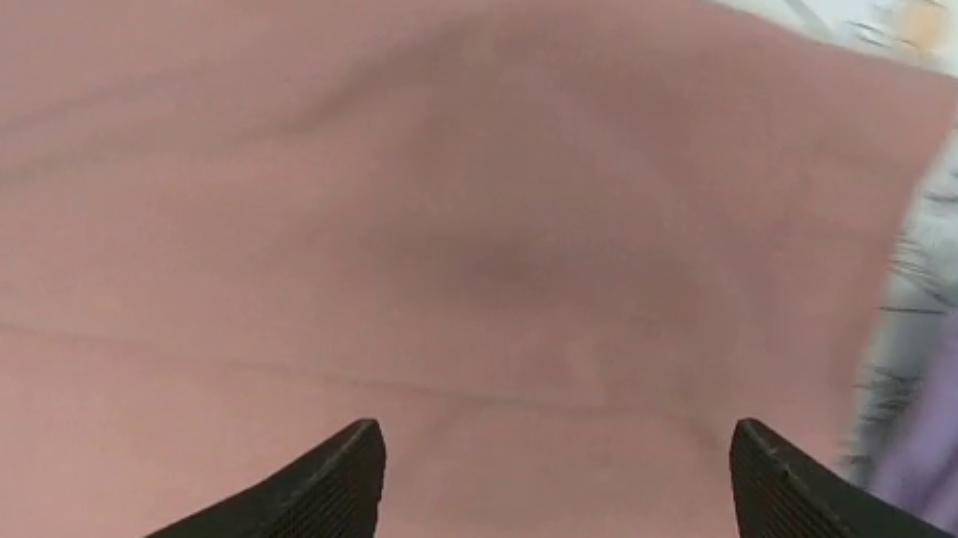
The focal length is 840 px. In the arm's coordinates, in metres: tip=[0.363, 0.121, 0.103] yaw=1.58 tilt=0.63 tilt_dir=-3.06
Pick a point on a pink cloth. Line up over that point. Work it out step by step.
Pink cloth: pixel (244, 181)
Going straight down, the gripper lands at: (576, 322)
Offset right in the image ≈ -0.091 m
Offset up in the image ≈ 0.039 m
Image right, in the arm's axes = (cos(yaw), sin(yaw)) = (cos(1.58), sin(1.58)) = (-0.009, 1.000)
Image up, in the arm's axes = (-sin(yaw), cos(yaw)) = (-1.000, -0.009)
Move = offset right * image right + offset up * image up = -0.091 * (-0.009, 1.000) + 0.039 * (-1.000, -0.009) = (-0.038, -0.091) m
Target = tip + move = (0.363, 0.121) + (-0.038, -0.091) = (0.325, 0.030) m
Length of the move = sqrt((-0.038)^2 + (-0.091)^2) = 0.099 m
Lined up before the move (within 0.02 m)? 0.099 >= 0.02, so no
